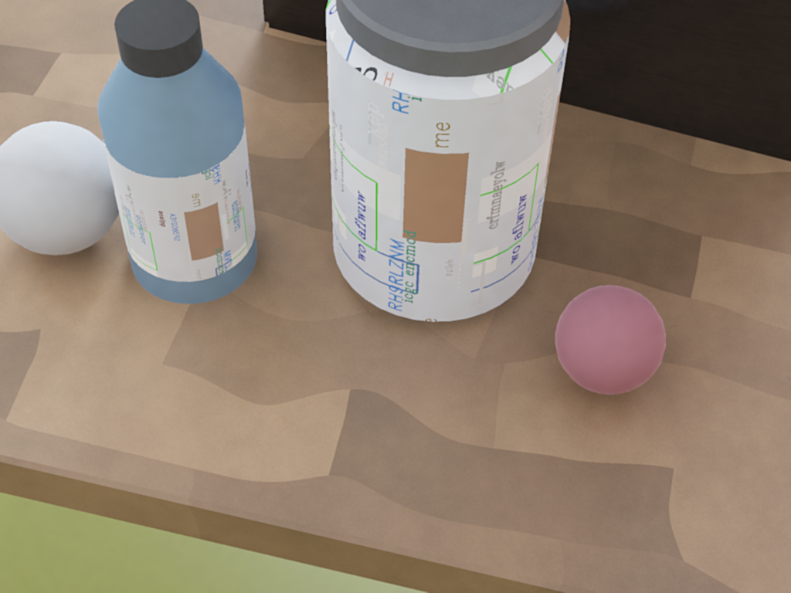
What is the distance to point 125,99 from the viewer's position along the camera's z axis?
485 millimetres

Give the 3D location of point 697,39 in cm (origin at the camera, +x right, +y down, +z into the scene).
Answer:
(13.1, -11.2, 58.2)

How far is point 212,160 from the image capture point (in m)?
0.499

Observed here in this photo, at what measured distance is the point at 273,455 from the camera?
51.4cm

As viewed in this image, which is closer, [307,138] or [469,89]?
[469,89]

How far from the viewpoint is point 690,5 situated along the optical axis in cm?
56.9

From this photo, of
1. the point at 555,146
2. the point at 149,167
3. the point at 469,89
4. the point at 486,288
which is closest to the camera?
the point at 469,89

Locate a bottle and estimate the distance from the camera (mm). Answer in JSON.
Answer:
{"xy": [178, 156], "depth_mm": 490}

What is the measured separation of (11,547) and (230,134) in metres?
0.916

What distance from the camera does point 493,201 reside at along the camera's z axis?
0.496 meters

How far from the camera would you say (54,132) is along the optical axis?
542mm

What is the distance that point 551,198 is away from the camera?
1.964 ft

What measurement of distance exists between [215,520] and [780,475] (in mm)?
217

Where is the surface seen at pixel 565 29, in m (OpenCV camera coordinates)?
(0.060, -0.094, 0.470)

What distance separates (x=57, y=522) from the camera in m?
1.323

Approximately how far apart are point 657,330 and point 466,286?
77mm

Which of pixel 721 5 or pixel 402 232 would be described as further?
pixel 721 5

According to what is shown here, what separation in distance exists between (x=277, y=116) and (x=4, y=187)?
143 millimetres
